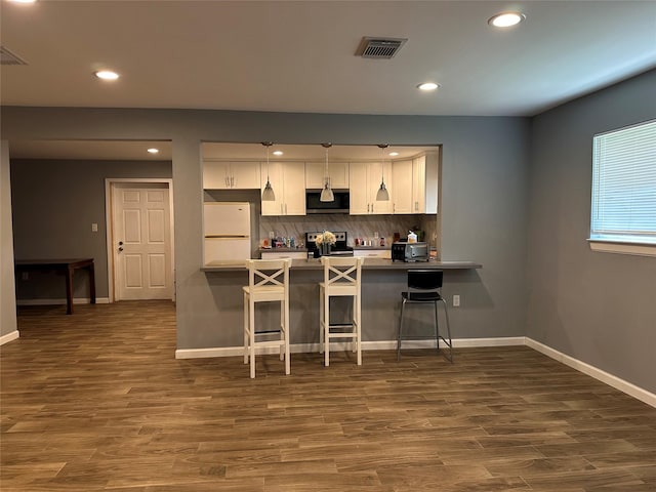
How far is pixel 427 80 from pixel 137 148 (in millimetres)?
4310

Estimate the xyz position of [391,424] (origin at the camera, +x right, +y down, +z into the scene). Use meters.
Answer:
(0.42, 1.18, 2.75)

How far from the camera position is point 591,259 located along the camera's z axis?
357 centimetres

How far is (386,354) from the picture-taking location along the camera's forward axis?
13.9 ft

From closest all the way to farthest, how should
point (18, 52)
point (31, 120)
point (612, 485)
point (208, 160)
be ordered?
1. point (612, 485)
2. point (18, 52)
3. point (31, 120)
4. point (208, 160)

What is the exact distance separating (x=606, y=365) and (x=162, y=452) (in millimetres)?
3425

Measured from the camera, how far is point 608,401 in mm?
3092

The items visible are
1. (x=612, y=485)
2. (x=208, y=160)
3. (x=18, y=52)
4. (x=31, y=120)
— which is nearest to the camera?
(x=612, y=485)

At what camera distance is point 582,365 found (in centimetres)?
369

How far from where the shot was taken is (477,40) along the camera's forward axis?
2.43 meters

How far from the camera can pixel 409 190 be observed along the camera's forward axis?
6551 millimetres

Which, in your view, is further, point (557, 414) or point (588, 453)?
point (557, 414)

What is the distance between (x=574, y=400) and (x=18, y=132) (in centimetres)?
524

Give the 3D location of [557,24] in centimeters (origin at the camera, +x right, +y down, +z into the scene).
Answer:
(123, -119, 223)

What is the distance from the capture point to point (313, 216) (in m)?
7.05

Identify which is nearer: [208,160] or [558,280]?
[558,280]

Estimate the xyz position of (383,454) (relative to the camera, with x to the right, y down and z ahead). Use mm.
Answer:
(323, 1206, 2406)

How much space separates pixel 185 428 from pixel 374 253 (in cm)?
461

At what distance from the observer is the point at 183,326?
412 cm

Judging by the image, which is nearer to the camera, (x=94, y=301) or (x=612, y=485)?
(x=612, y=485)

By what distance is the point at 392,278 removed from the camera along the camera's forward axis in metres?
4.36

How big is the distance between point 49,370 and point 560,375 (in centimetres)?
457

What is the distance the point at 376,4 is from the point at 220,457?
8.40ft
